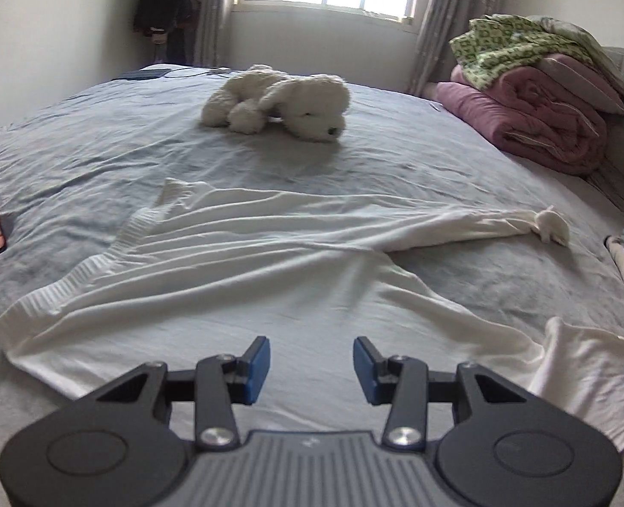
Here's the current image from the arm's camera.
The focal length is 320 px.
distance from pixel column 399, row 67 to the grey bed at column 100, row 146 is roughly 89.5 inches
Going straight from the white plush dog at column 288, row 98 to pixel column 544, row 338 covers 18.7 inches.
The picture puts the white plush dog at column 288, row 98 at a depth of 18.7 inches.
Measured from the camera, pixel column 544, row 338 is 8.5 inches away.
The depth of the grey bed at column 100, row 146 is 16.3 inches.
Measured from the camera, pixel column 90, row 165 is 14.0 inches away.
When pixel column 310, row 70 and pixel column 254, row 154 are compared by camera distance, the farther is pixel column 310, row 70.
